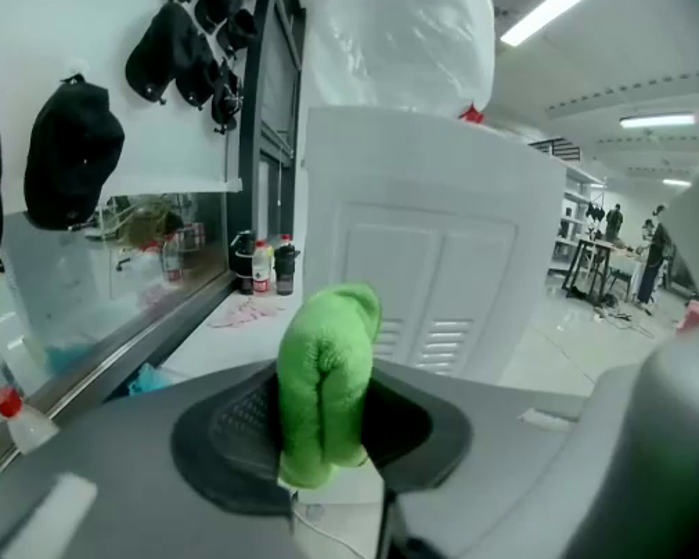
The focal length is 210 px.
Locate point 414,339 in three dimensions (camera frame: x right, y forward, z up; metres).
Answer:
(0.066, 0.211, -0.061)

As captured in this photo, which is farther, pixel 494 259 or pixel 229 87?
pixel 229 87

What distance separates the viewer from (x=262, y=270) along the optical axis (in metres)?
0.715

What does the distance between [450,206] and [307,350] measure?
0.154 meters

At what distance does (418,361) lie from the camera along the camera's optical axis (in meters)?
0.225

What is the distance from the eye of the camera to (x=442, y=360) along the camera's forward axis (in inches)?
9.01

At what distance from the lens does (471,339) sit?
0.725 ft

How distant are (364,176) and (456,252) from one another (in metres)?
0.102

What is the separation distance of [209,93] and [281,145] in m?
0.829

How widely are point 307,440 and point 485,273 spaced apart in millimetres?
196

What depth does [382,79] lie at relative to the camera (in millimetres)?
147

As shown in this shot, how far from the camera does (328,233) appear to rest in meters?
0.159

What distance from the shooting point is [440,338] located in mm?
214

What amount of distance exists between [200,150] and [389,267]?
2.344 feet

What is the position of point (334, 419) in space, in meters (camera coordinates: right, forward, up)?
(-0.004, 0.074, -0.054)

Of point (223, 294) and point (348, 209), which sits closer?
point (348, 209)

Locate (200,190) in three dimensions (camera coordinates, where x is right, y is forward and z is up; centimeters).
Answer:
(-47.9, 53.0, 28.4)

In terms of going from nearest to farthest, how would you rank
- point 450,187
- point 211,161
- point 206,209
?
point 450,187 < point 211,161 < point 206,209

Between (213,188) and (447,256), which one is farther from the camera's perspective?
(213,188)

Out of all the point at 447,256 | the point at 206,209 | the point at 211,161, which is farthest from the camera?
the point at 206,209

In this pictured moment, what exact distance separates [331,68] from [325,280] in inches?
8.04

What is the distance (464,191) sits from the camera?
0.154m

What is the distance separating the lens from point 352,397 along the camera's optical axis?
0.073m
